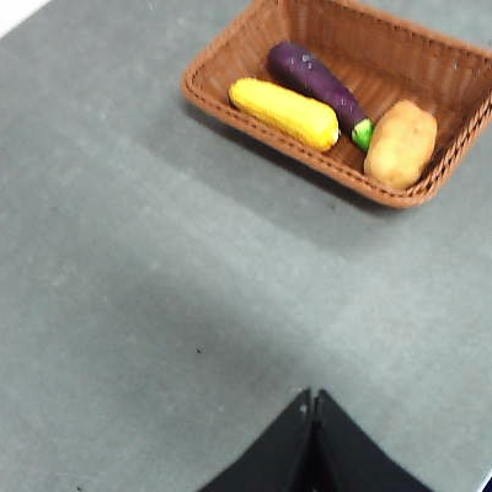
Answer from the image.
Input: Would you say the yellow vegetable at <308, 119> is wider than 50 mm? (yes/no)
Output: no
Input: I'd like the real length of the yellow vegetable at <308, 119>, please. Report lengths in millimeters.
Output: about 120 mm
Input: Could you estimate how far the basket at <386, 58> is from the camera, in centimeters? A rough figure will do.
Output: about 58 cm
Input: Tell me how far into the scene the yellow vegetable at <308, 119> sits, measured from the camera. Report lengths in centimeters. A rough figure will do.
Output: about 53 cm
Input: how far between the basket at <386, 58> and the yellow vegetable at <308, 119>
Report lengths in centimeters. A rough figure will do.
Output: about 13 cm
